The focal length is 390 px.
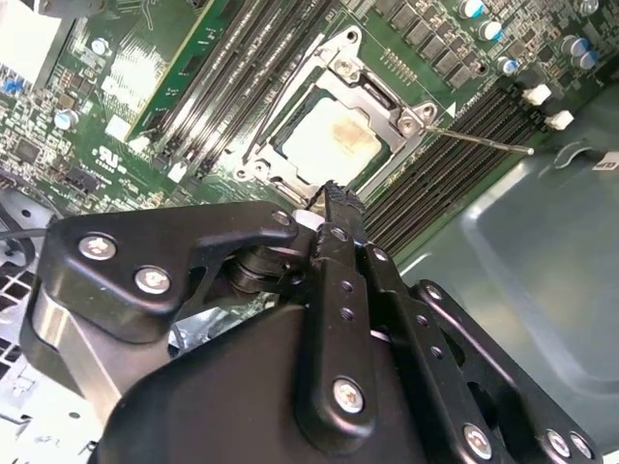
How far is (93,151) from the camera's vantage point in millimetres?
216

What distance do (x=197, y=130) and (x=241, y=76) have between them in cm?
3.8

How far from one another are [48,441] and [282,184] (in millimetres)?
203

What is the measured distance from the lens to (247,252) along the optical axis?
0.10 meters

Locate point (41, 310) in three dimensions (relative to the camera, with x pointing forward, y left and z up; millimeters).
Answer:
(70, 49, -15)

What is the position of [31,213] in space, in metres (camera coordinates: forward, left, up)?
(0.251, 0.182, 0.011)

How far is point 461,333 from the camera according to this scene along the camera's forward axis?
0.344ft

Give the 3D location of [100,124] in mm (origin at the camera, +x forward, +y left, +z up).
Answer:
(208, 113, 58)

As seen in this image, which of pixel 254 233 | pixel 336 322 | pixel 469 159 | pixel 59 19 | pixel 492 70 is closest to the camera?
pixel 336 322

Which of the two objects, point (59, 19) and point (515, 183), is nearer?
point (59, 19)

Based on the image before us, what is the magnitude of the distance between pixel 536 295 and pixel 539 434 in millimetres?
106

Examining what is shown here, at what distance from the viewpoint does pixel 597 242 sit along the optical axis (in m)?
0.16

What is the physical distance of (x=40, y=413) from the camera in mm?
209

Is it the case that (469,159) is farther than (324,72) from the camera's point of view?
Yes

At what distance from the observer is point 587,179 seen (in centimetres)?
18.2

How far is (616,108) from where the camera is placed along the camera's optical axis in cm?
18.8

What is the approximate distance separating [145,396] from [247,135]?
0.570 ft

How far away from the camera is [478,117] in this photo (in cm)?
20.5

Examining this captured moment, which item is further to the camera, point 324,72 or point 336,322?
point 324,72

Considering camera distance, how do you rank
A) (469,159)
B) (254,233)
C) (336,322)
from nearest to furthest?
(336,322)
(254,233)
(469,159)

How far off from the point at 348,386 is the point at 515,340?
0.429ft

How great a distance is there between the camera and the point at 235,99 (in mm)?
199

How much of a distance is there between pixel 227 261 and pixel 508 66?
0.556ft
